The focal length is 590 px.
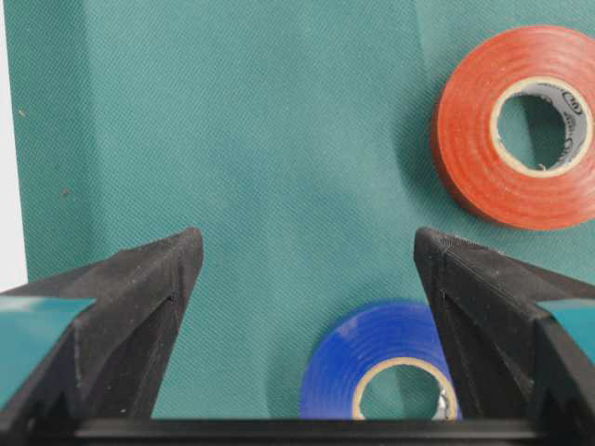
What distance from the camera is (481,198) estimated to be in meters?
0.21

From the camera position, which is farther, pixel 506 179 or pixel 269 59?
pixel 269 59

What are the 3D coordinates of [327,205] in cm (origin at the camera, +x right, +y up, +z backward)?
(1.6, 0.5, -22.9)

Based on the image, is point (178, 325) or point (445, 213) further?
point (445, 213)

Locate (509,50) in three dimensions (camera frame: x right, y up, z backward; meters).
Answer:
(0.079, 0.060, -0.211)

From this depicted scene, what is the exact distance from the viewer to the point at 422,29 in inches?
9.08

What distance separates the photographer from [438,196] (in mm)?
228

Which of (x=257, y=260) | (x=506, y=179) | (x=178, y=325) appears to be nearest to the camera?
(x=178, y=325)

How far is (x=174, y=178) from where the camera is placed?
232mm

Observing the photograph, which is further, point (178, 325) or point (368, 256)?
point (368, 256)

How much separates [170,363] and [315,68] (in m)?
0.13

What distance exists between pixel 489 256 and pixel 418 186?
0.10 m

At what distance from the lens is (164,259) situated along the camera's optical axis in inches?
5.37

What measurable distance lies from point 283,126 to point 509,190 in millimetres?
87

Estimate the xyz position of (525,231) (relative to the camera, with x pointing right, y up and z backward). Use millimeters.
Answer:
(91, -5, -226)

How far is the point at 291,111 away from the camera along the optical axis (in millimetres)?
232

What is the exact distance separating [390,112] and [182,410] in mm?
140

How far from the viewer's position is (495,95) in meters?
0.21

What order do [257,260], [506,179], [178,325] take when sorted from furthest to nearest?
[257,260] → [506,179] → [178,325]

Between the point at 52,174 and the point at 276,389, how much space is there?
122mm

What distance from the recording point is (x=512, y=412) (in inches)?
4.69

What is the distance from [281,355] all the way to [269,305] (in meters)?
0.02

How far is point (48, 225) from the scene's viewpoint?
0.23 meters
